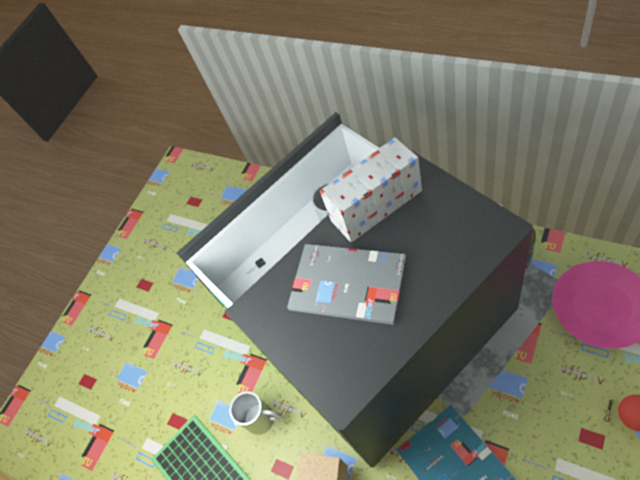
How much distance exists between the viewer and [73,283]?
2415mm

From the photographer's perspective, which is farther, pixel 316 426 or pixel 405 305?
pixel 316 426

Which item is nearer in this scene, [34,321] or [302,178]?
[302,178]

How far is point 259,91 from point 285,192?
678 millimetres

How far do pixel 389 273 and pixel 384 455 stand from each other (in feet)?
1.394

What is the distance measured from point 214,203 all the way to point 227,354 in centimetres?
45.7

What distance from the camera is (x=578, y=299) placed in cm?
122.6

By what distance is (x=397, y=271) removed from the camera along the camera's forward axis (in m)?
0.965

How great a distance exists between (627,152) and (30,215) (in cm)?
249.5

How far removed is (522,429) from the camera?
3.684ft

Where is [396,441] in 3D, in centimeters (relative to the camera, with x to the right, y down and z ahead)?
(15.7, 41.2, 115.5)

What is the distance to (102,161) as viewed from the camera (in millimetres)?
2761

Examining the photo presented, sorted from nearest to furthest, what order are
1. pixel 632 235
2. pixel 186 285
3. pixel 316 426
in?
pixel 316 426 → pixel 186 285 → pixel 632 235

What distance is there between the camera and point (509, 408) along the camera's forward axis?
1148 millimetres

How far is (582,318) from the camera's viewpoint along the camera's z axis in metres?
1.203

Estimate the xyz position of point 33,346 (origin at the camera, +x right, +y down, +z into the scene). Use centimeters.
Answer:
(-116.5, 43.3, 229.6)

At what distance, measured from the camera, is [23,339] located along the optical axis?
232.4 centimetres
